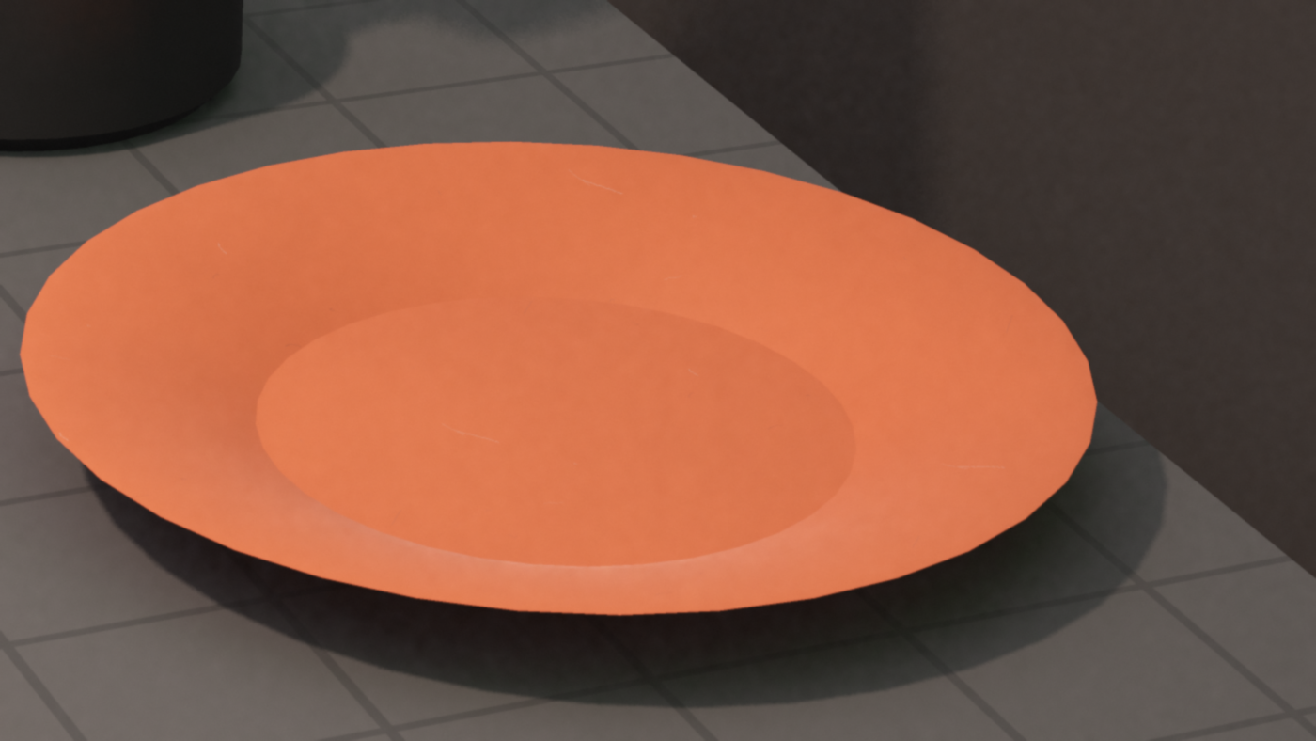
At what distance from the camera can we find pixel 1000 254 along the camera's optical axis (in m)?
1.074

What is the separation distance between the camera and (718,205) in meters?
0.897

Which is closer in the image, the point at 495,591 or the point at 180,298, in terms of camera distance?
the point at 495,591

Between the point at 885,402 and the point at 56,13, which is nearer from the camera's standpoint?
the point at 885,402

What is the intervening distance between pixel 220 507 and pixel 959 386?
0.407 ft

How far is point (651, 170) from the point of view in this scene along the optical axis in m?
0.904

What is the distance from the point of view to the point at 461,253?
34.88 inches

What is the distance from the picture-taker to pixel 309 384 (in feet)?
2.786

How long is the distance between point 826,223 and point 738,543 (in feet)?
0.315

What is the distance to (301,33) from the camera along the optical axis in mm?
986

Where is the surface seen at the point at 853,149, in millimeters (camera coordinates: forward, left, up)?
(1123, -40, 45)

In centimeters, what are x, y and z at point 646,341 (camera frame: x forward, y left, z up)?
(87.0, 0.2, 0.5)

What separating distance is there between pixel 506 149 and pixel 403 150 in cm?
1.7

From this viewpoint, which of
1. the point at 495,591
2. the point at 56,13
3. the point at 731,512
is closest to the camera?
the point at 495,591

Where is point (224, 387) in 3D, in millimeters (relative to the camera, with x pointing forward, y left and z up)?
(840, 66, -3)

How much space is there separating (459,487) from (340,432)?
2.5cm

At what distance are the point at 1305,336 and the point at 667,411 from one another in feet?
0.571

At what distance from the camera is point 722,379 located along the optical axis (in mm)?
860

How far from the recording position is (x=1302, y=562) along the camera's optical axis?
99.2 cm

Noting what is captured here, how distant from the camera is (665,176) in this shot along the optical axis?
90.3 cm

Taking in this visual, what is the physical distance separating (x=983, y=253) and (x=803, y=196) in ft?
0.612

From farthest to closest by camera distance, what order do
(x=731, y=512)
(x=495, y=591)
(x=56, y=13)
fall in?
(x=56, y=13) > (x=731, y=512) > (x=495, y=591)

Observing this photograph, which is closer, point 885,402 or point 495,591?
point 495,591
